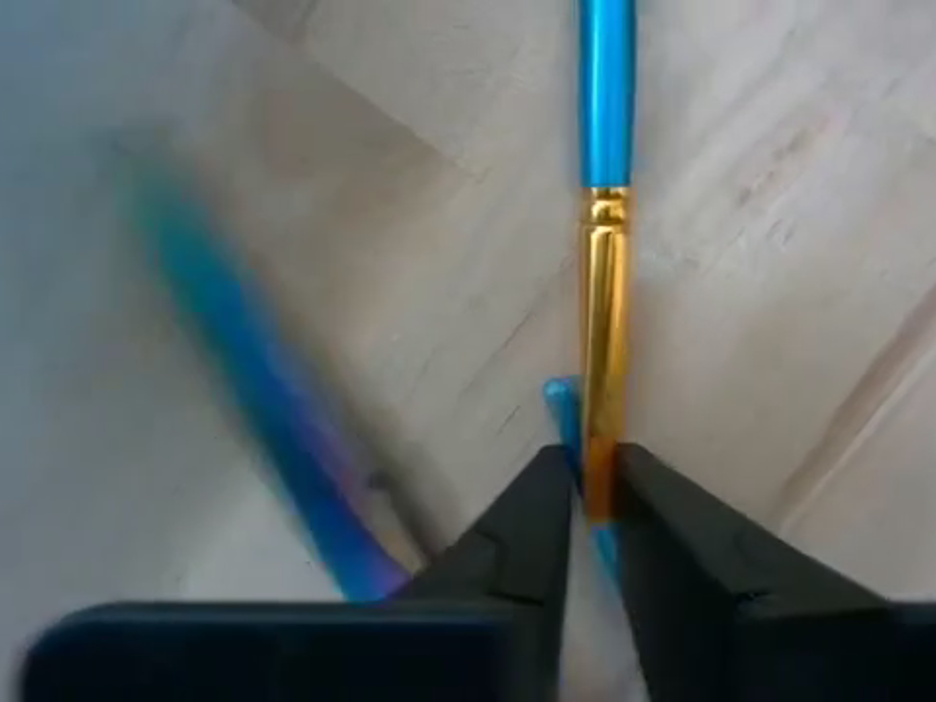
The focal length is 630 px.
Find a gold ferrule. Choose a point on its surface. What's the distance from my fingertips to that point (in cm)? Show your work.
Where the fingertips would meet: at (592, 467), depth: about 11.0 cm
Gold ferrule: at (609, 201), depth: about 9.1 cm
Ahead = object depth - fingertip depth = 9.1 - 11.0 = -1.9 cm
Right of the fingertips: about 0.1 cm
Down from the fingertips: about -4.1 cm
Total distance = sqrt(ahead^2 + right^2 + down^2) = sqrt((-1.9)^2 + 0.1^2 + (-4.1)^2) = 4.5 cm
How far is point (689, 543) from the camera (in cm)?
6.9
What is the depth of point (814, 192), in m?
0.097
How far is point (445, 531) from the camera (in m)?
0.107
